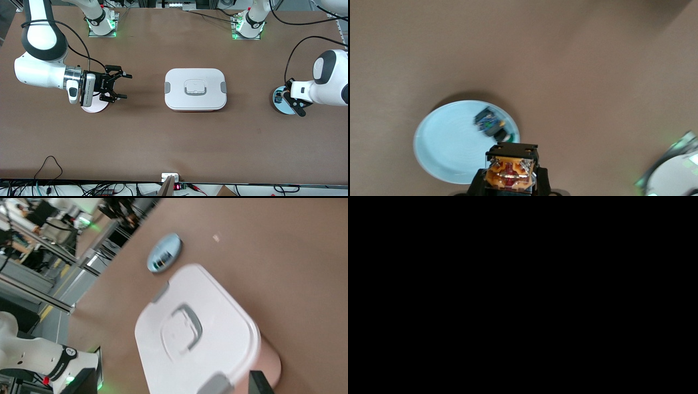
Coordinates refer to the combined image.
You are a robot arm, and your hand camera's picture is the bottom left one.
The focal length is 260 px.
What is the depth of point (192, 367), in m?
0.444
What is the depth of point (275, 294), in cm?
60.2
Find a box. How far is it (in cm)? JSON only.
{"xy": [196, 347], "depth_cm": 46.1}
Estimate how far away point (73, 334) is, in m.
1.336
